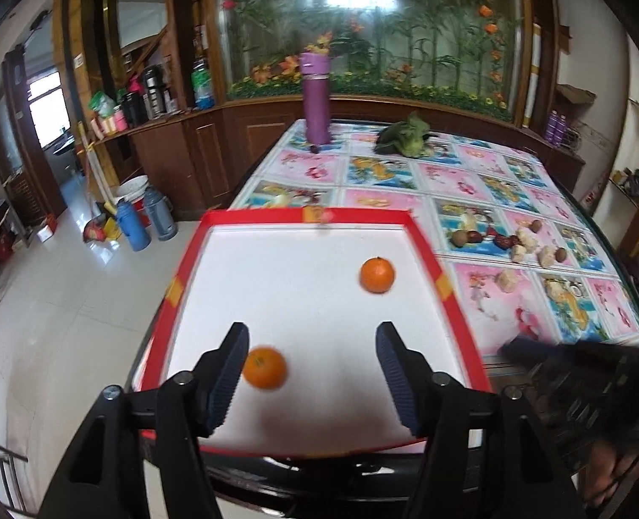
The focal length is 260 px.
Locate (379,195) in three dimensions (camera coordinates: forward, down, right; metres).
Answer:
(0.400, -0.102, 0.095)

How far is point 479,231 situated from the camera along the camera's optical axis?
1.111 feet

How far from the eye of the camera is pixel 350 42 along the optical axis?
1010 millimetres

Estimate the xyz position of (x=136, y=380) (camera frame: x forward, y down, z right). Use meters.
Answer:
(0.176, 0.111, -0.167)

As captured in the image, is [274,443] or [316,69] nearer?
[274,443]

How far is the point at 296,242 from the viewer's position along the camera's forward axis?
307 mm

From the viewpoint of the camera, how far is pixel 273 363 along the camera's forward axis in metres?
0.181

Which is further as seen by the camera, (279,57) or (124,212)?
(124,212)

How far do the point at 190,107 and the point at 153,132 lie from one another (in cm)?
26.3

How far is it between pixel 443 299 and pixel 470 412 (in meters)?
0.192

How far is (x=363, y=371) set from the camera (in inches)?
7.69

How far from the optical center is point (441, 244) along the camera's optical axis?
0.319 metres

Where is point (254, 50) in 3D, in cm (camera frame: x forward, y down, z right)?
(105.8, -115.6, -34.6)

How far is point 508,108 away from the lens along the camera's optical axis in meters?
1.065

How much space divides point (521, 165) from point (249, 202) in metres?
0.726

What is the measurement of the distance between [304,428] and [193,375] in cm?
12.9

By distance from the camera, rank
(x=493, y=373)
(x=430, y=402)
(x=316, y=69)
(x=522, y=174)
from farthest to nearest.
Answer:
(x=522, y=174) → (x=316, y=69) → (x=493, y=373) → (x=430, y=402)

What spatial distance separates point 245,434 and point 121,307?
1421 mm

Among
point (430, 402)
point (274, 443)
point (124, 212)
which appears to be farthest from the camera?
point (124, 212)

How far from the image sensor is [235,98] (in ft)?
4.067

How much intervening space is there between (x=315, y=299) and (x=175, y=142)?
1.456m

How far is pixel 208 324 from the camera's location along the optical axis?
22.1 centimetres

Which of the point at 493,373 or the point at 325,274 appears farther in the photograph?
the point at 325,274
